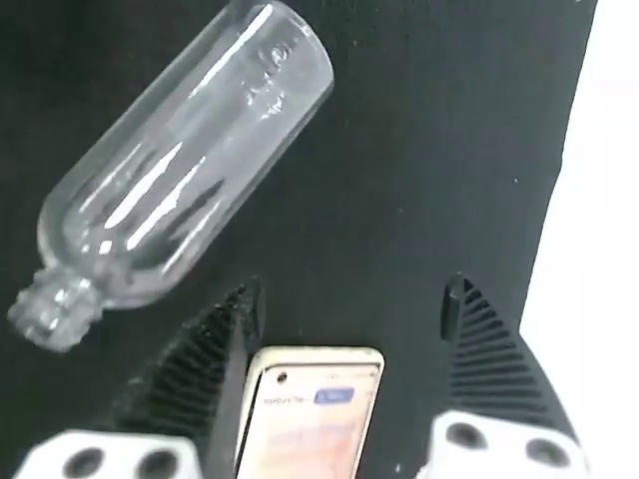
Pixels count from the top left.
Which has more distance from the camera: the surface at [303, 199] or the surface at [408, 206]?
the surface at [408, 206]
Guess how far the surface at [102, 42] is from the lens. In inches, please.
about 5.3 inches
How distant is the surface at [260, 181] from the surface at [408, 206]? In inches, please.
about 3.2 inches
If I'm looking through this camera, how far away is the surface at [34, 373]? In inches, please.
about 5.6 inches
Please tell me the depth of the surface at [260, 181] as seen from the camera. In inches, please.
about 6.6 inches
